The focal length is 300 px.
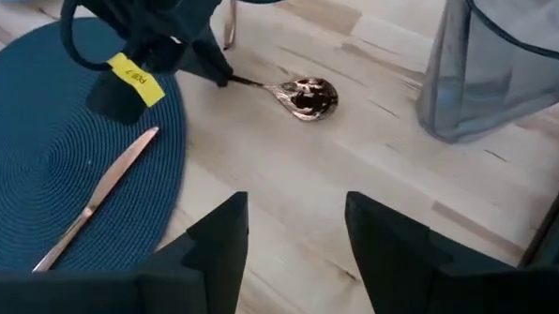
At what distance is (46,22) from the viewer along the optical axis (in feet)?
1.344

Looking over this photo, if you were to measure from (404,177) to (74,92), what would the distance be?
38.8cm

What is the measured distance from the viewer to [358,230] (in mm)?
94

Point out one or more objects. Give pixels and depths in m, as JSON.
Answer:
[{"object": "tumbler", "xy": [507, 61], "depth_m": 0.132}]

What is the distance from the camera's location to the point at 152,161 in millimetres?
318

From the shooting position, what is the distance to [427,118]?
0.249 m

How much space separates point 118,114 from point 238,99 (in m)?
0.121

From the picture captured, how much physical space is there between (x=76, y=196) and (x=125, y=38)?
0.192 m

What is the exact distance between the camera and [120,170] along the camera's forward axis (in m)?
0.320

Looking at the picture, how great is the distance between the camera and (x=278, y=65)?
314mm

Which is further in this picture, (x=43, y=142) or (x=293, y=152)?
(x=43, y=142)

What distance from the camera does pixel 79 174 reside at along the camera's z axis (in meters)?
0.334

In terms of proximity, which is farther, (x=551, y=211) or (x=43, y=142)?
(x=43, y=142)

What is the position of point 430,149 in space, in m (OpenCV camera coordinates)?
(0.129, -0.006, 0.263)

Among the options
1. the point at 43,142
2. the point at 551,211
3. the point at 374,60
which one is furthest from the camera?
the point at 43,142

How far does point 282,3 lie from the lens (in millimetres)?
331

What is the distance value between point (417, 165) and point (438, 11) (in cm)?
15.3

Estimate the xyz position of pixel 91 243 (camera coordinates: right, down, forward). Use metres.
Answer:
(-0.197, 0.090, 0.311)
